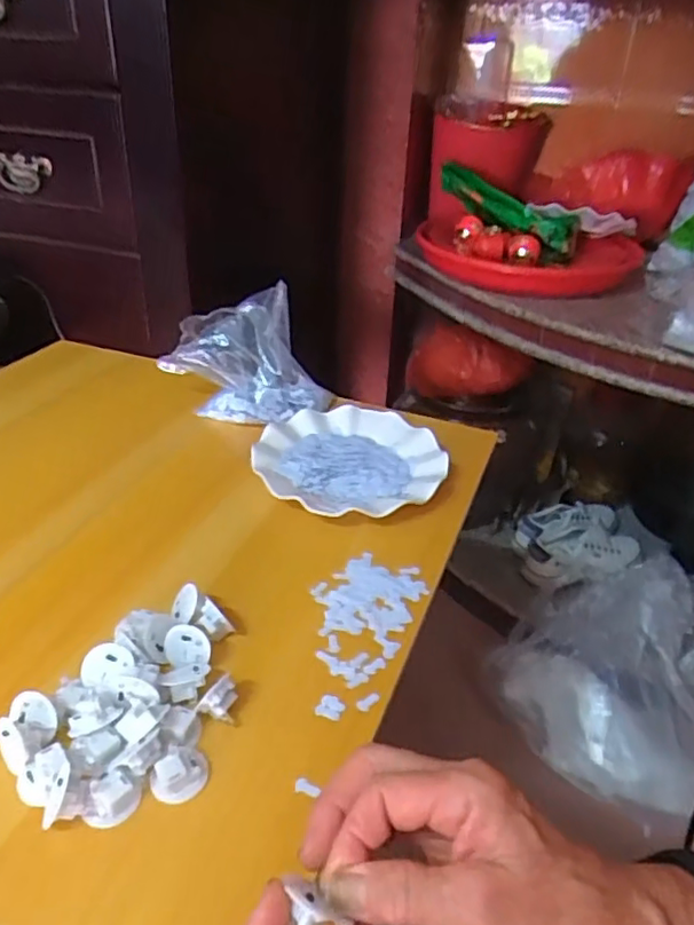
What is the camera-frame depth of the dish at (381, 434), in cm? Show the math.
Edge pixels: (251, 458), (449, 463)
Physical size across the view ≈ 19.5 cm
Size in pixels = sqrt((449 - 251)^2 + (463 - 458)^2) = 198 px
Focal length ≈ 690 px
Depth = focal length * physical size / size in pixels = 690 * 19.5 / 198 = 68.0 cm
